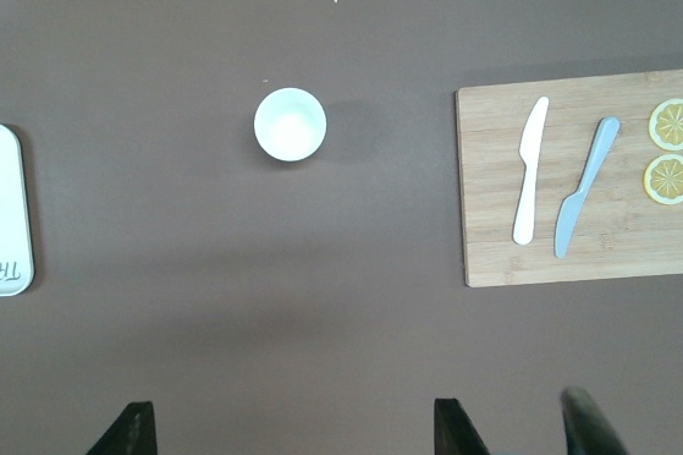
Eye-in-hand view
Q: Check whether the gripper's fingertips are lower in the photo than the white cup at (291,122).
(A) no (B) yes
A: (B)
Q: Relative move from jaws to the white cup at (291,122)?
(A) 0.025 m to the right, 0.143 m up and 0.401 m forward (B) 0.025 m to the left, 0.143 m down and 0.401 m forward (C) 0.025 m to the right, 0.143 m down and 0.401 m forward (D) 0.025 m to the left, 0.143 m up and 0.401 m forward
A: (D)
